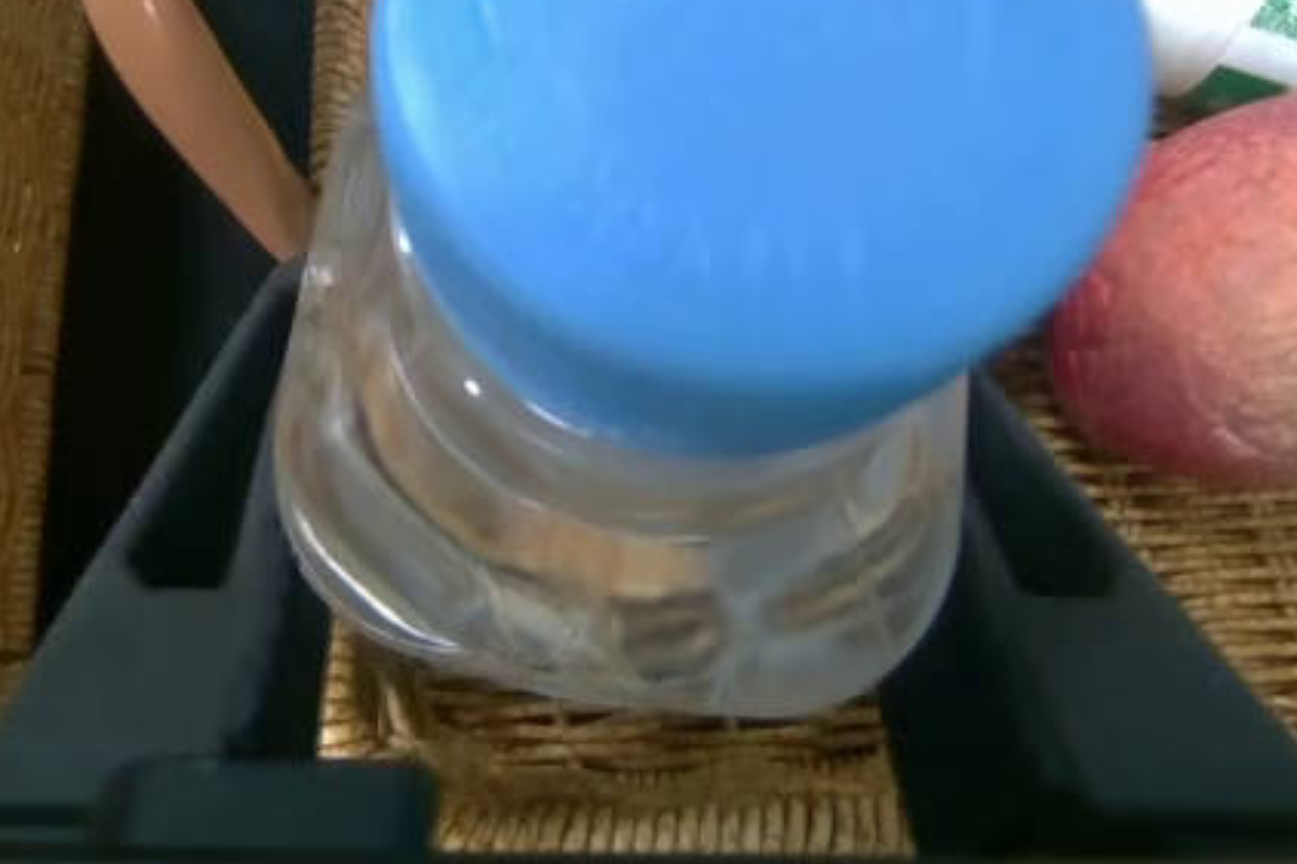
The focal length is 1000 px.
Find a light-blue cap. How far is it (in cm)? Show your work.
Position in the image: (763, 38)
Edges: (376, 107), (1147, 107)
Size in the image = 1147 - 376 = 771 px
Physical size ~ 4.7 cm
Depth = focal length * physical size / size in the image = 1000 * 4.7 / 771 = 6.1 cm
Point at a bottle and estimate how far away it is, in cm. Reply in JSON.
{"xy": [729, 176], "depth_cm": 5.8}
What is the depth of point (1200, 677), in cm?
8.3
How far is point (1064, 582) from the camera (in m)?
0.094
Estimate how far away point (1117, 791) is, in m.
0.075
